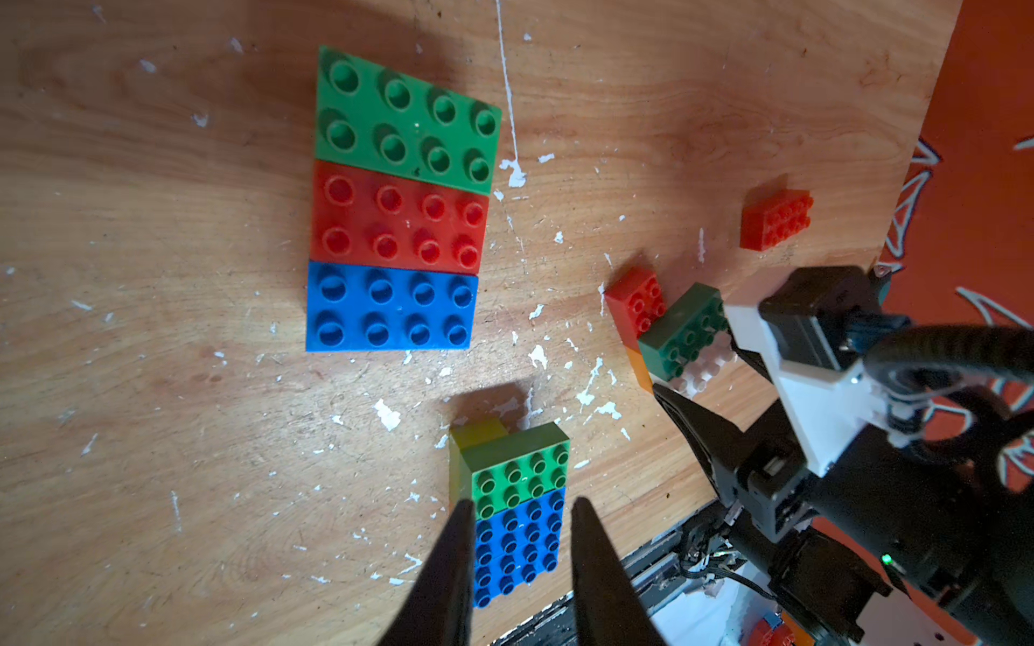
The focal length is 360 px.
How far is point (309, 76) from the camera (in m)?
0.141
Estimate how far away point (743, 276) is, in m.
0.331
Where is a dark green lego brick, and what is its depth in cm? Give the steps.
Position in the image: (396, 126)
Edge pixels: (316, 102), (497, 140)
Apparent size = √((497 − 316)² + (140 − 102)²) = 185 px
Physical size ≈ 6.3 cm
Distance from the camera = focal length × physical size ÷ apparent size = 360 × 6.3 ÷ 185 = 12.3 cm
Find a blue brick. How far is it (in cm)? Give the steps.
Position in the image: (375, 308)
Edge pixels: (308, 306), (472, 319)
Apparent size = √((472 − 308)² + (319 − 306)²) = 165 px
Physical size ≈ 6.3 cm
Distance from the camera = focal length × physical size ÷ apparent size = 360 × 6.3 ÷ 165 = 13.7 cm
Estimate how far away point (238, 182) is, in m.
0.140
